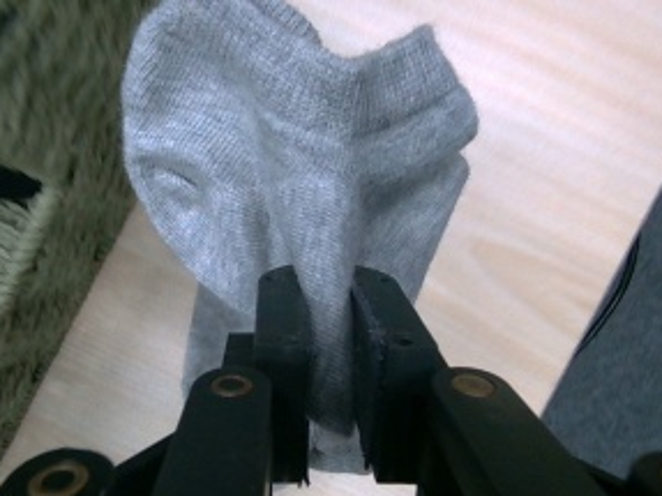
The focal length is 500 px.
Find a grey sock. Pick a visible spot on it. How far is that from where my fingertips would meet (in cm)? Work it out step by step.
Where the fingertips would meet: at (317, 305), depth: about 11.2 cm
Grey sock: at (298, 164), depth: about 8.8 cm
Ahead = object depth - fingertip depth = 8.8 - 11.2 = -2.4 cm
Right of the fingertips: about -0.5 cm
Down from the fingertips: about -2.6 cm
Total distance = sqrt(ahead^2 + right^2 + down^2) = sqrt((-2.4)^2 + (-0.5)^2 + (-2.6)^2) = 3.6 cm
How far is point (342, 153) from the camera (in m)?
0.086
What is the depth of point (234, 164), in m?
0.098
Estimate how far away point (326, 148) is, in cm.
8.6
